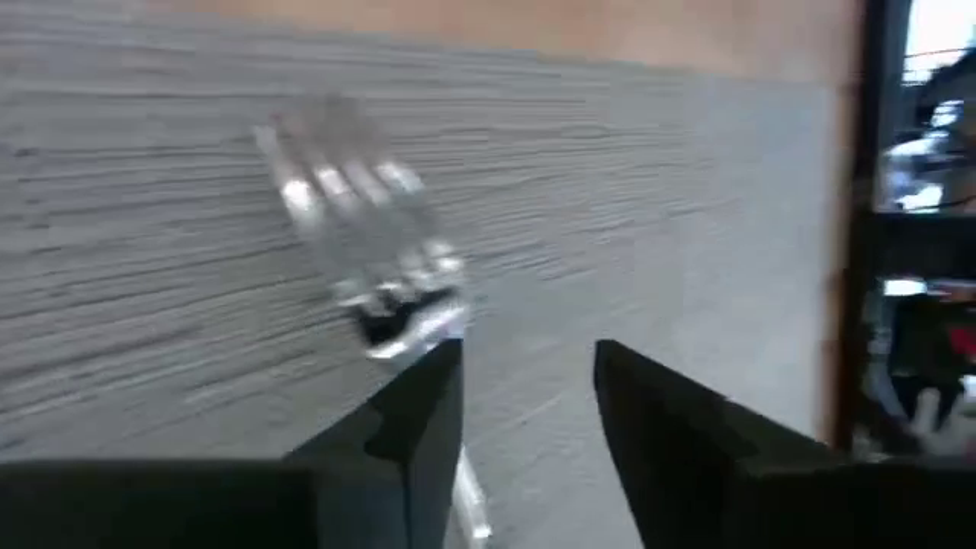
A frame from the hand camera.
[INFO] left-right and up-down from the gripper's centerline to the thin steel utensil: Left by 0.039 m, up by 0.013 m
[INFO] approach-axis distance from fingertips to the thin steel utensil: 0.034 m
